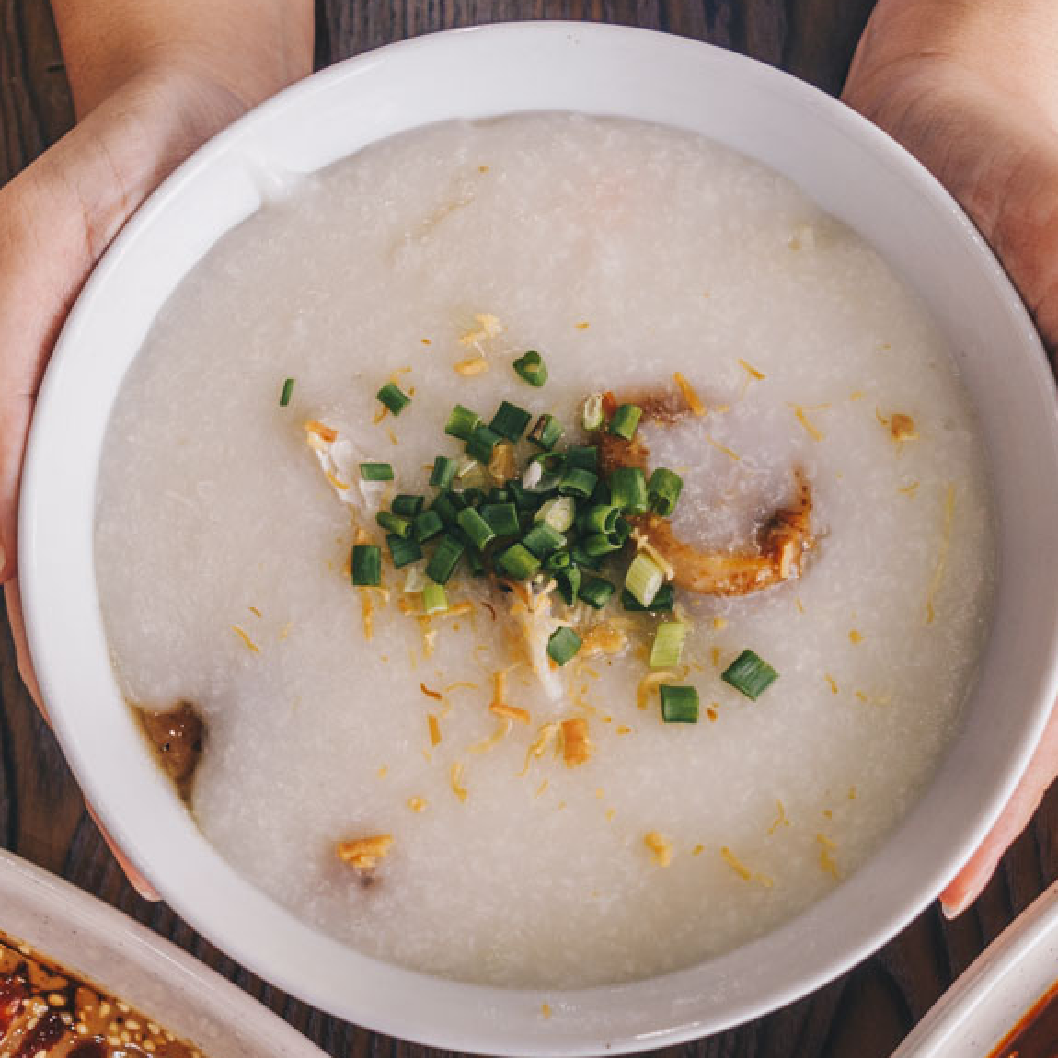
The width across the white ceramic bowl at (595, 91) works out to 0.199 metres.
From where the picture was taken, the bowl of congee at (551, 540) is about 0.319 metres away.
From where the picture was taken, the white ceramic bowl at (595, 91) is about 0.335 metres away.
